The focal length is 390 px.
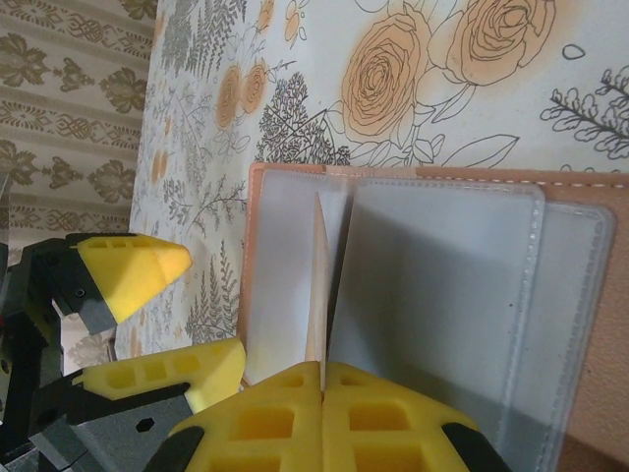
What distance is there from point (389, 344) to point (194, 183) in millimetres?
228

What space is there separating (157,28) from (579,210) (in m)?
0.572

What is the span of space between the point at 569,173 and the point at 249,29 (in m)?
0.207

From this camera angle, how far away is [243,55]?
0.229 metres

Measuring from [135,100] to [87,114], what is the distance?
0.071 m

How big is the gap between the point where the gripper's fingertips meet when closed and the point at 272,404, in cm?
2.4

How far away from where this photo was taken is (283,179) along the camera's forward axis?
15.8 centimetres

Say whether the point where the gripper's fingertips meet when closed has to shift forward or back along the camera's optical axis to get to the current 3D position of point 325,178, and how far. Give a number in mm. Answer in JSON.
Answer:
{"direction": "forward", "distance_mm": 41}

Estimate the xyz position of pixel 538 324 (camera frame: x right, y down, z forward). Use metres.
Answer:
(0.041, 0.016, 0.071)

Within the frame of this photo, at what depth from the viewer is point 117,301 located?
0.236m

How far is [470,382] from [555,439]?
0.059ft

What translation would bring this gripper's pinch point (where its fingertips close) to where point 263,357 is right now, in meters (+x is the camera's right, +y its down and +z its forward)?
(-0.024, 0.016, 0.069)

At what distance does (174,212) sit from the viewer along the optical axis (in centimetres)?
33.4

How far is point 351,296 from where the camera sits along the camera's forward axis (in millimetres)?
119

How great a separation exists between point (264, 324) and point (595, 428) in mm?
122

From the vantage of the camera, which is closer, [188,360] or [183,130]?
[188,360]

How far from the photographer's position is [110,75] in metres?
0.576

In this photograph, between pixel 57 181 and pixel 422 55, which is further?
pixel 57 181

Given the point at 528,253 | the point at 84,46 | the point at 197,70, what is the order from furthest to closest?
the point at 84,46, the point at 197,70, the point at 528,253

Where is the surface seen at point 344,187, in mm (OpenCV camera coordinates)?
(9, -16, 124)

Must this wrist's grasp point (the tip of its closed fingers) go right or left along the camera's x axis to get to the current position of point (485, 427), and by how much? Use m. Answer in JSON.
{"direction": "right", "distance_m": 0.034}

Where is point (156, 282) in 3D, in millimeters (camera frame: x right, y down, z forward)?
(-103, 30, 244)

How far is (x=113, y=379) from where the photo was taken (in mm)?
138

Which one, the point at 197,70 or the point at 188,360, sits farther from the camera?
the point at 197,70

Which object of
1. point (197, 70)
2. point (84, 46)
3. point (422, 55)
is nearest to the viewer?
point (422, 55)

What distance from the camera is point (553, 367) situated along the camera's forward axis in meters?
0.069

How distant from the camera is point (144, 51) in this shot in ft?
1.949
